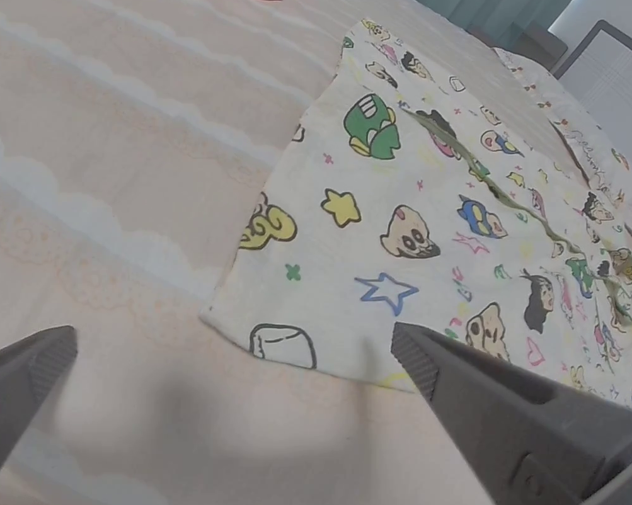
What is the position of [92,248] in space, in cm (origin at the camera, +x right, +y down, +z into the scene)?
(-7.5, 0.2, 9.6)

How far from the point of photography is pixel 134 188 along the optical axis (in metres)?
0.11

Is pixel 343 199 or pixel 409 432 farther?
pixel 343 199

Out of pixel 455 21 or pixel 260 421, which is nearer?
pixel 260 421

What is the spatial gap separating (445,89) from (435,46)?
0.28 m

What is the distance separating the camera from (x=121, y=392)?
3.35 inches

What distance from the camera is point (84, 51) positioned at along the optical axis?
0.420ft

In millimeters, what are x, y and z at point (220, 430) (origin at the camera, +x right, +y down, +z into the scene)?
(-27, 57, 97)

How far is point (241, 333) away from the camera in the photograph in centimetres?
11.4

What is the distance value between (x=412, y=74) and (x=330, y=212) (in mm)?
290

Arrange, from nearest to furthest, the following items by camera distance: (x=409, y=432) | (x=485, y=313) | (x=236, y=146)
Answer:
(x=409, y=432), (x=236, y=146), (x=485, y=313)

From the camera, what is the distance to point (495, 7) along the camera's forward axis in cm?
128.8

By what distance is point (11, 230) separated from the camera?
80 millimetres

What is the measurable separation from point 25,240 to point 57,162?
1.44 inches

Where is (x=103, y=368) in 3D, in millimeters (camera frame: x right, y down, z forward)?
(-61, 38, 85)

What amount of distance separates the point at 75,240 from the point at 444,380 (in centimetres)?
11.8

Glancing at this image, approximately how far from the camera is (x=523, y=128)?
1.889 ft

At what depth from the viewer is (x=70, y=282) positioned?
0.09 m

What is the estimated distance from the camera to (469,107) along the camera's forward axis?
1.324ft

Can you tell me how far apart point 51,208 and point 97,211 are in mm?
18

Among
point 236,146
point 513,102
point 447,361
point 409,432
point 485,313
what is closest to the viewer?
point 447,361

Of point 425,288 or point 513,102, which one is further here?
point 513,102
